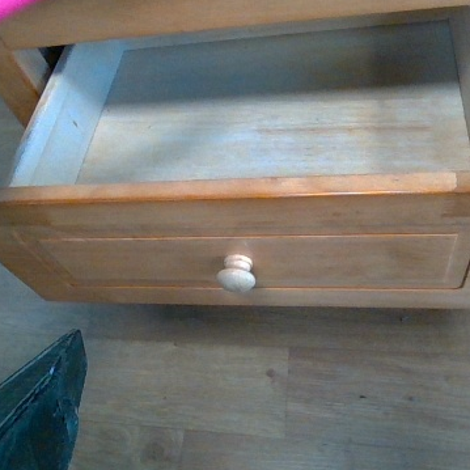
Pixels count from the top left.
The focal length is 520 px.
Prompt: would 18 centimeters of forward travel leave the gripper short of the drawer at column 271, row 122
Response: yes

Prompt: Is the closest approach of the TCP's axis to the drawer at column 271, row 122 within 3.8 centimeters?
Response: no

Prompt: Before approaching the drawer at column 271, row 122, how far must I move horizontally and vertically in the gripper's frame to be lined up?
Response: 1.3 centimeters to the right, 7.8 centimeters down

